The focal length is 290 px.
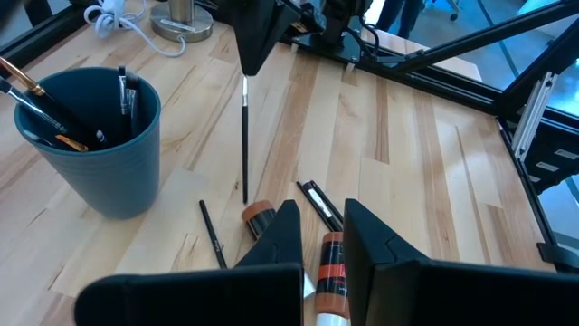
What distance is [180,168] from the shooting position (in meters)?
0.331

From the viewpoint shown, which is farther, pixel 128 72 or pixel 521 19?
pixel 521 19

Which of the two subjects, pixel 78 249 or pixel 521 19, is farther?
pixel 521 19

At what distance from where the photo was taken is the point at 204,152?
0.351m

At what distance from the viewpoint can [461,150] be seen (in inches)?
18.71

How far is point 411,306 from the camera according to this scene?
40mm

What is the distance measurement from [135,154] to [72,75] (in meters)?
0.077

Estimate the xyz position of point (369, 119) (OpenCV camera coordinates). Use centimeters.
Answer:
(12.4, -7.4, 46.6)

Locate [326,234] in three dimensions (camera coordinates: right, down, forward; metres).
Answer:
(0.011, 0.021, 0.089)

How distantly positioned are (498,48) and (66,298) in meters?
3.852

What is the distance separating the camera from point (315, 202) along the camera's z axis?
1.113 feet

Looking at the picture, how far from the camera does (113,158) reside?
192mm

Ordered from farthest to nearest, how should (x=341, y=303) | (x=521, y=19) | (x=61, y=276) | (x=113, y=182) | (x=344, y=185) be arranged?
1. (x=521, y=19)
2. (x=344, y=185)
3. (x=61, y=276)
4. (x=113, y=182)
5. (x=341, y=303)

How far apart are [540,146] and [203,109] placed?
65.4cm

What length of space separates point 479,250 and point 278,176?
26.7 cm

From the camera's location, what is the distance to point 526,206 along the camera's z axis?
17.07 inches

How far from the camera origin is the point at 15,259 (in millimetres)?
242
